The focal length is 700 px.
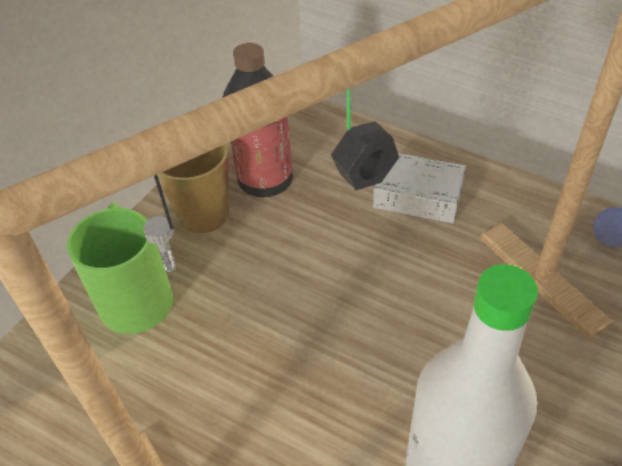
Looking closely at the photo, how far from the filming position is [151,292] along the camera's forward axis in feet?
2.211

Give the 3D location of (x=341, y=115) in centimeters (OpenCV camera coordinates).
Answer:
(4.0, -15.0, 90.7)

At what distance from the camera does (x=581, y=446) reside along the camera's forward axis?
1.970ft

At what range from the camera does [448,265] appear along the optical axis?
0.740 m

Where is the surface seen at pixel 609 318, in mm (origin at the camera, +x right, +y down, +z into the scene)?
(293, 84, 672)

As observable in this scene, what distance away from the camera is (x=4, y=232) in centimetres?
29.6

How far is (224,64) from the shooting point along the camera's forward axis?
7.536 feet

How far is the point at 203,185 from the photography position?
0.719 meters

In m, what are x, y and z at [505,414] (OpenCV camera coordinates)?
(0.113, 0.106, 0.401)

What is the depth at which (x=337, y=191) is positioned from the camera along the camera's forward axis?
2.686 feet

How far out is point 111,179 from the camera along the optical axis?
12.19 inches

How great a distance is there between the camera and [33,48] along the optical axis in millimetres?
2390
